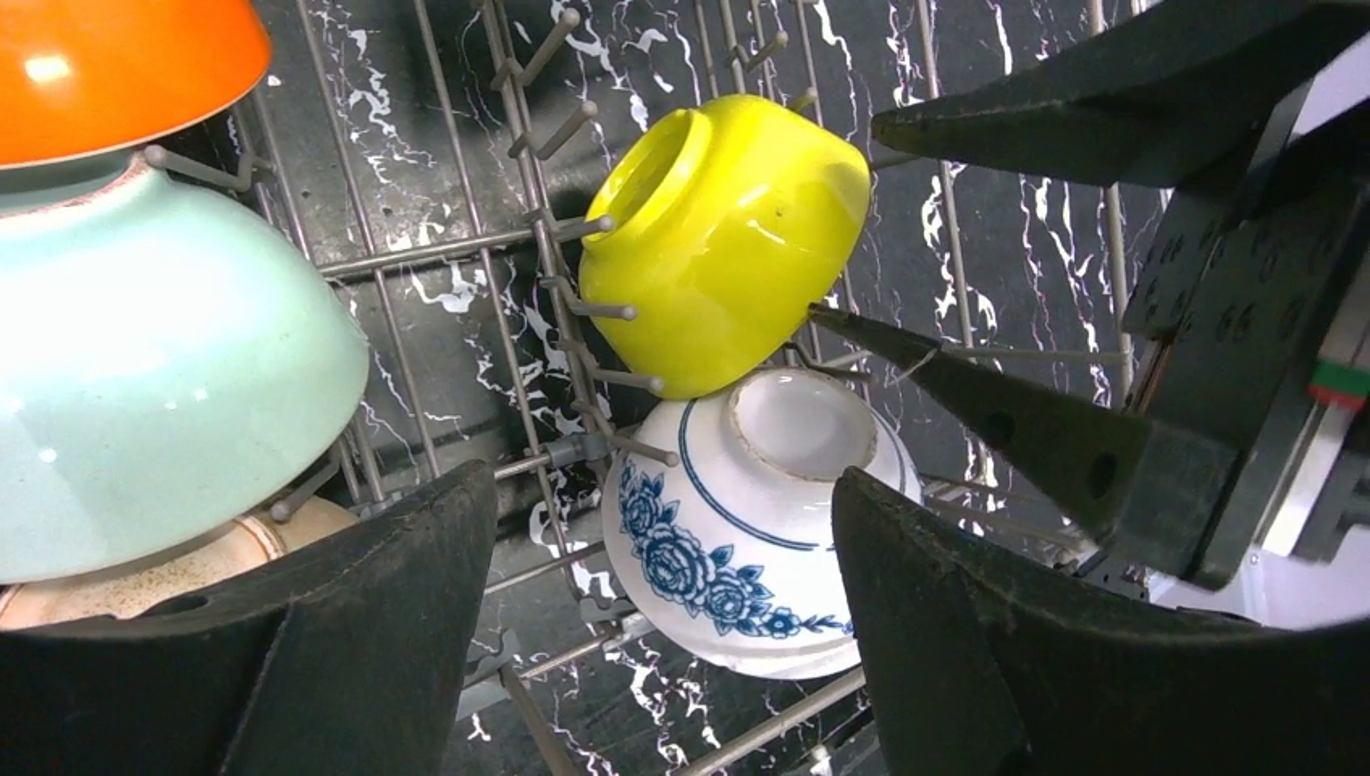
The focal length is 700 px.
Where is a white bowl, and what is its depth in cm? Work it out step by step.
Position in the image: (721, 521)
Opposite edges: (699, 656), (809, 372)
Size in the image = sqrt((809 - 699)^2 + (656 - 372)^2) = 305 px
True size ≈ 9.8 cm
Depth = focal length * true size / size in the image = 700 * 9.8 / 305 = 22.5 cm
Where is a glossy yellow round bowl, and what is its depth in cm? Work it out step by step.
Position in the image: (734, 194)
Opposite edges: (617, 353), (812, 123)
Size in the image = sqrt((812 - 617)^2 + (353 - 123)^2) = 302 px
True size ≈ 9.7 cm
Depth = focal length * true size / size in the image = 700 * 9.7 / 302 = 22.5 cm
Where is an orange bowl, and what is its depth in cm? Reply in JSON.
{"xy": [121, 68], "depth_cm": 14.9}
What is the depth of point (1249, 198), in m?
0.135
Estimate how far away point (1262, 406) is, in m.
0.099
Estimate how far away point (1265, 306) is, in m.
0.109
